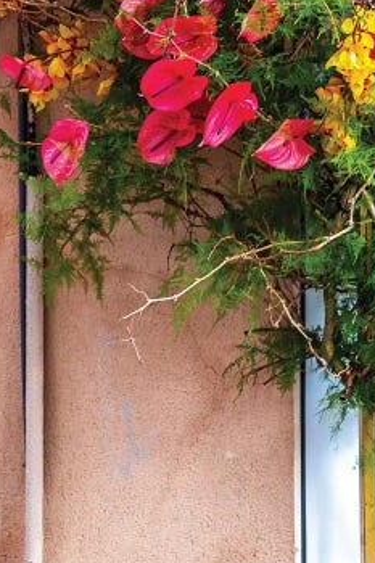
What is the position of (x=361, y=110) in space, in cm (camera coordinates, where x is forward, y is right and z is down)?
(372, 48, -47)

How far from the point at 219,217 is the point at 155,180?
26cm

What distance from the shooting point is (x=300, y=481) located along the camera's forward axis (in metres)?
4.49

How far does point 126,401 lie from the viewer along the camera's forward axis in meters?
4.71

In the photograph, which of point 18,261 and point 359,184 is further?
point 18,261

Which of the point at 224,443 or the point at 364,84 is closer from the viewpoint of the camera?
the point at 364,84

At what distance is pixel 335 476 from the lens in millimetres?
4543

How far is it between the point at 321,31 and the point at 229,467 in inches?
64.0

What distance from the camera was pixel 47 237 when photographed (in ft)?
15.1

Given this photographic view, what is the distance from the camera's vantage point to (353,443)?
4.58 metres

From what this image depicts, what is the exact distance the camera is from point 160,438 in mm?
4668

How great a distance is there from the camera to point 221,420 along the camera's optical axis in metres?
4.58

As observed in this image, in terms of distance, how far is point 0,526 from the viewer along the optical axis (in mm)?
4882

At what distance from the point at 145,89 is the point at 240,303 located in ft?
3.09

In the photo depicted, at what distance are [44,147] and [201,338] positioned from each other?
38.3 inches

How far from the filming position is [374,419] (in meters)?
4.48

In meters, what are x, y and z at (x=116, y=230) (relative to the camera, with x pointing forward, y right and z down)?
(4.70, -0.25, -0.18)

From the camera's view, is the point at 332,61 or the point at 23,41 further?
the point at 23,41

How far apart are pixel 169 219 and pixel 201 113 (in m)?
0.62

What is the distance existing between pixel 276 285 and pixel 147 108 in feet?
2.39

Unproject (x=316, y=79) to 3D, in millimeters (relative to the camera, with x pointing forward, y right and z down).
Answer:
(3839, 367, -576)
